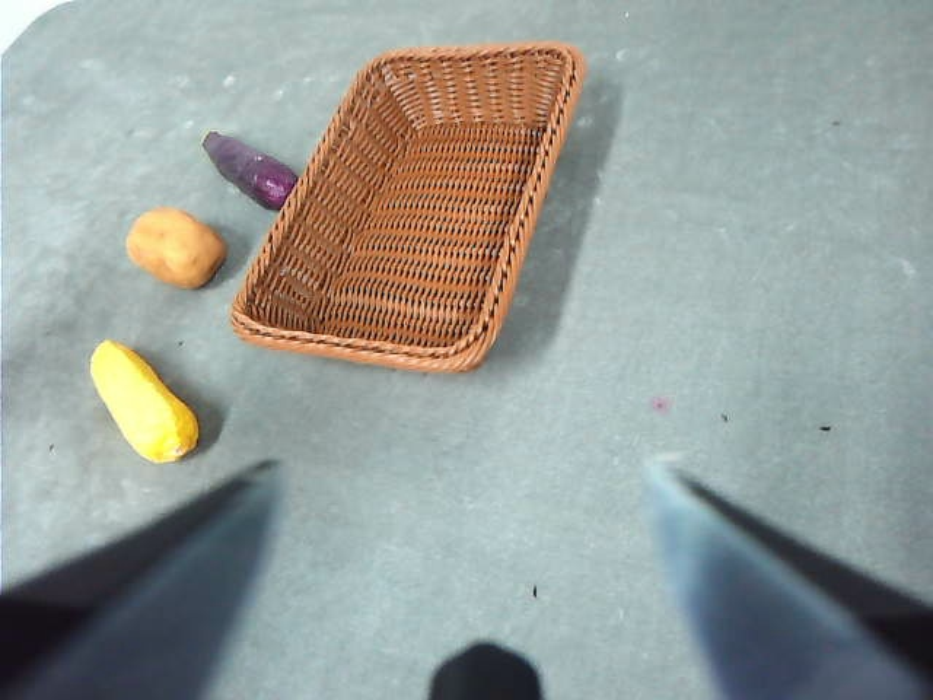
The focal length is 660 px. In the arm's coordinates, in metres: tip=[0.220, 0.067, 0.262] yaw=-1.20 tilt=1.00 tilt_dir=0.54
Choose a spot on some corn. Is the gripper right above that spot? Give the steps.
Corn: at (143, 401)
Going straight down, the gripper lands at: (591, 678)
Offset right in the image ≈ -0.284 m
Offset up in the image ≈ 0.171 m
Image right, in the arm's axes = (cos(yaw), sin(yaw)) = (cos(-1.20), sin(-1.20)) = (0.362, -0.932)
Image up, in the arm's axes = (-sin(yaw), cos(yaw)) = (0.932, 0.362)
Move = offset right × image right + offset up × image up = -0.284 × (0.362, -0.932) + 0.171 × (0.932, 0.362) = (0.057, 0.327) m
Goal = tip + move = (0.220, 0.067) + (0.057, 0.327) = (0.277, 0.394) m
Length of the move = √(0.057² + 0.327²) = 0.332 m
Lined up (within 0.02 m)? 0.332 ≥ 0.02, so no
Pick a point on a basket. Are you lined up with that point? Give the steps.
Basket: at (416, 204)
Going straight down, the gripper lands at: (591, 678)
Offset right in the image ≈ -0.106 m
Offset up in the image ≈ 0.337 m
Image right, in the arm's axes = (cos(yaw), sin(yaw)) = (cos(-1.20), sin(-1.20)) = (0.362, -0.932)
Image up, in the arm's axes = (-sin(yaw), cos(yaw)) = (0.932, 0.362)
Move = offset right × image right + offset up × image up = -0.106 × (0.362, -0.932) + 0.337 × (0.932, 0.362) = (0.276, 0.221) m
Goal = tip + move = (0.220, 0.067) + (0.276, 0.221) = (0.496, 0.288) m
Length of the move = √(0.276² + 0.221²) = 0.354 m
Lined up (within 0.02 m)? 0.354 ≥ 0.02, so no
